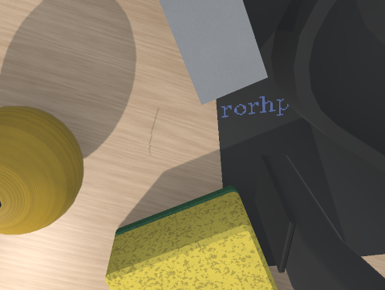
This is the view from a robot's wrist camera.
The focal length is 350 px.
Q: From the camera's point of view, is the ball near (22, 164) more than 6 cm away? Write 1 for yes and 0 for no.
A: 1
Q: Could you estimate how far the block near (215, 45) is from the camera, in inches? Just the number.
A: 5.2
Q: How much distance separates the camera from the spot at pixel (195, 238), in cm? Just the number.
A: 16.1
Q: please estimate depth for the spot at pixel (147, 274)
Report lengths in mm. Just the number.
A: 160
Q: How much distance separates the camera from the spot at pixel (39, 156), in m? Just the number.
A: 0.131
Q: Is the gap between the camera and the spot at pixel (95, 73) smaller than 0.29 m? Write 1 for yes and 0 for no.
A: 1
